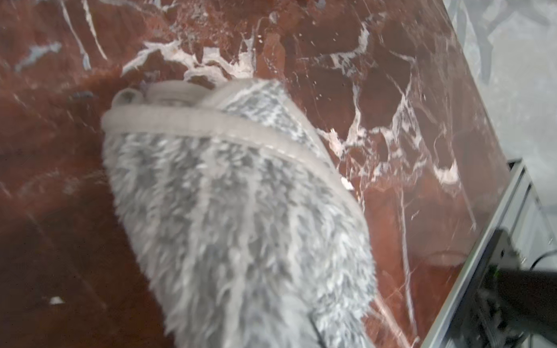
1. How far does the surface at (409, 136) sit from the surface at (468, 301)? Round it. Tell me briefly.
Just about 17 cm.
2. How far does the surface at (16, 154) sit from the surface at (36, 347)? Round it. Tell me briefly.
Just about 7 cm.
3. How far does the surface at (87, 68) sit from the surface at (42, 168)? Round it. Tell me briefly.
Just about 5 cm.
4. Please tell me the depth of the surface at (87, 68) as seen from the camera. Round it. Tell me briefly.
Approximately 13 cm.
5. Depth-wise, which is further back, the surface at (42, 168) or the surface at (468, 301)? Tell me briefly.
The surface at (468, 301) is more distant.
